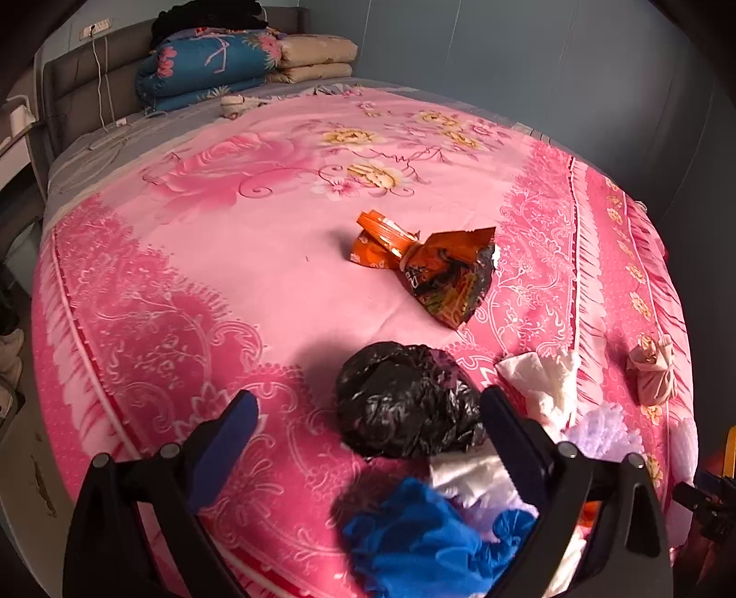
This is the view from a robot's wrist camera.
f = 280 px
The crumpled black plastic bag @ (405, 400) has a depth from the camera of 0.125 metres.
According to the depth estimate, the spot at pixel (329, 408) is 0.168 metres from the camera.
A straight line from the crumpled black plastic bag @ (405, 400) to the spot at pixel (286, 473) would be 0.082 metres long.
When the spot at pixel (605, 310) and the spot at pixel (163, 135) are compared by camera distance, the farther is the spot at pixel (163, 135).
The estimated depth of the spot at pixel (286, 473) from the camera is 0.137 metres.
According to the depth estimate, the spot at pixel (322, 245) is 0.265 metres from the camera.
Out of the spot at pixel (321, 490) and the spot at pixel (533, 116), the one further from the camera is the spot at pixel (533, 116).
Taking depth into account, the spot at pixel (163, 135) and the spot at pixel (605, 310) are 1.046 metres apart.
